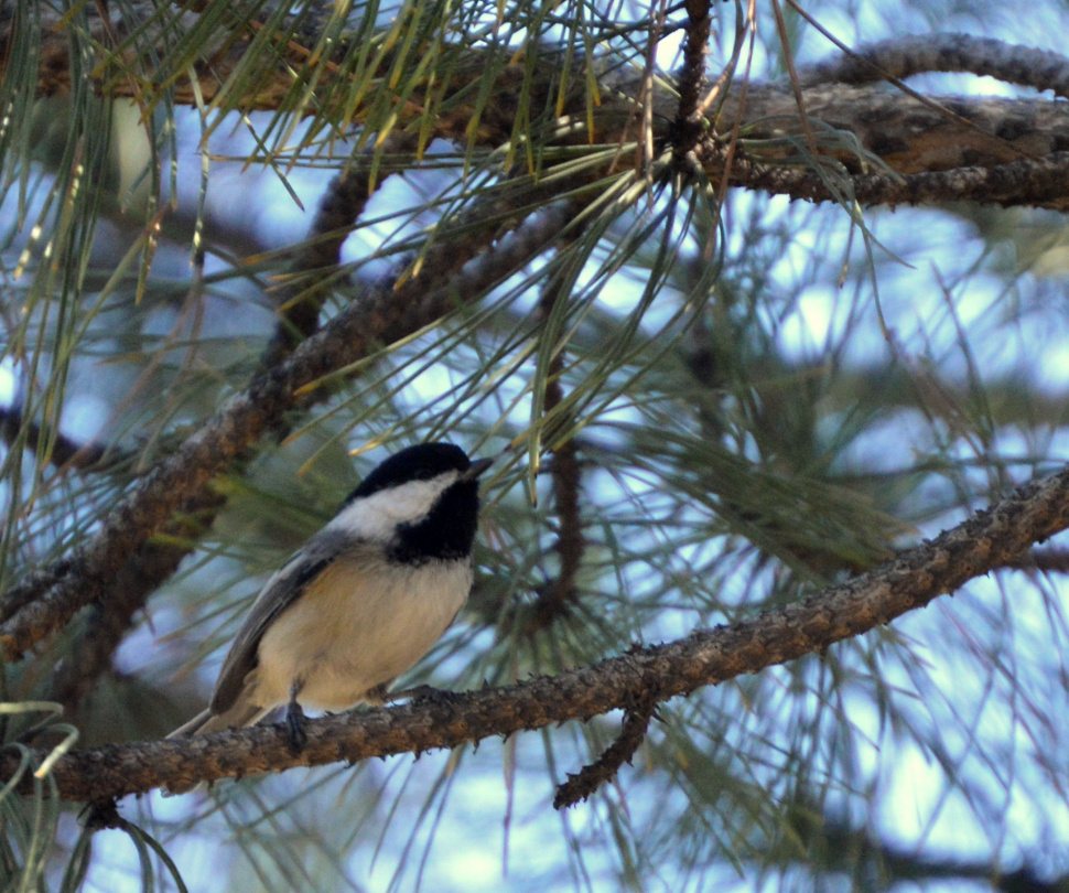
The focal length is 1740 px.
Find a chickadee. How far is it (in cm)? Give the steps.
Location: (356, 595)
Endpoints: (173, 737), (484, 459)
Span in pixels = √((484 - 173)² + (737 - 459)²) = 417 px
Physical span ≈ 12.3 cm
Depth = focal length · physical span / span in pixels = 1740 · 12.3 / 417 = 51.3 cm
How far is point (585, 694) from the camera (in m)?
0.396
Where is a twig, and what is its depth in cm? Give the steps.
Location: (563, 481)
Endpoints: (560, 616), (573, 236)
Span in pixels = √((573 - 560)² + (616 - 236)²) = 380 px
Physical span ≈ 11.1 cm
Depth = focal length · physical span / span in pixels = 1740 · 11.1 / 380 = 50.8 cm
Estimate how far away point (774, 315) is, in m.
0.561
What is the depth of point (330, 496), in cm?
53.3
